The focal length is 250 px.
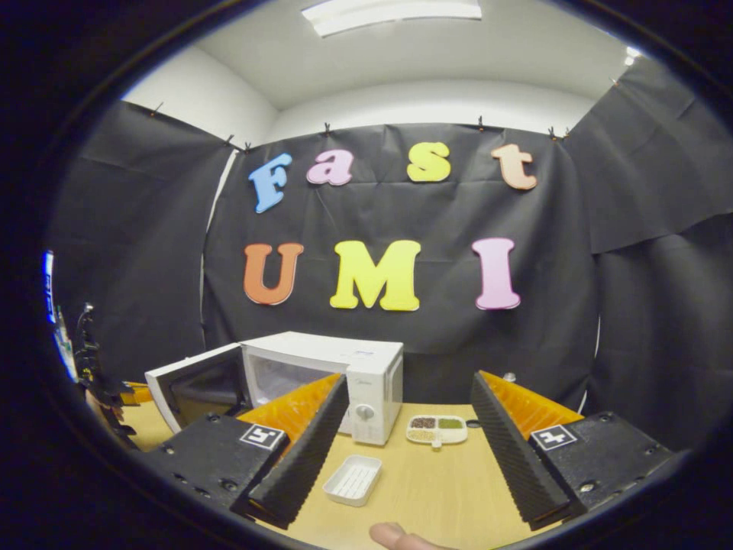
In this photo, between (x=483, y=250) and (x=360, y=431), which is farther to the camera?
(x=483, y=250)

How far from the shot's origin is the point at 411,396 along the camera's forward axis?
32.85 inches

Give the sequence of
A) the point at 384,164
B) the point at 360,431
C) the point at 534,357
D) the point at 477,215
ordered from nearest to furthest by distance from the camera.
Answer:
the point at 360,431, the point at 534,357, the point at 477,215, the point at 384,164

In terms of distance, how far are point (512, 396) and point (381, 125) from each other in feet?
4.55

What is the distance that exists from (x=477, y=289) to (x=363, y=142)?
0.98m

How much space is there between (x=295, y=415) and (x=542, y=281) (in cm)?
95.7

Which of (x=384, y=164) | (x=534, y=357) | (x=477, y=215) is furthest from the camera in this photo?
(x=384, y=164)

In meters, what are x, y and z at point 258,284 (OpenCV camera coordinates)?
(-0.510, 0.048, 1.068)

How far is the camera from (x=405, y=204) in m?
0.98

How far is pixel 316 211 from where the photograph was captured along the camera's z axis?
107.9cm

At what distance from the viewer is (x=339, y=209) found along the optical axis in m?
1.06

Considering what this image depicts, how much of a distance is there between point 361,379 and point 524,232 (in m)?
0.82

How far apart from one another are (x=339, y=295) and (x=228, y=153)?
1.19m

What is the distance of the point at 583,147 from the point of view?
603 millimetres

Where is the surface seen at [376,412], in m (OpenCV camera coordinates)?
(0.010, 0.344, 0.460)

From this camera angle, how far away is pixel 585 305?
63.8 centimetres

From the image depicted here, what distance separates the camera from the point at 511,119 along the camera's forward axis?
98.2 centimetres

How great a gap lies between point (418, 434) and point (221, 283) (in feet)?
3.72

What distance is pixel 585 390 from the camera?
22.44 inches

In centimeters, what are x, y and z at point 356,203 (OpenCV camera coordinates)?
(-5.2, -35.7, 103.9)

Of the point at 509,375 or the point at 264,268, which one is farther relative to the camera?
the point at 264,268

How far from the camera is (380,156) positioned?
1048 mm
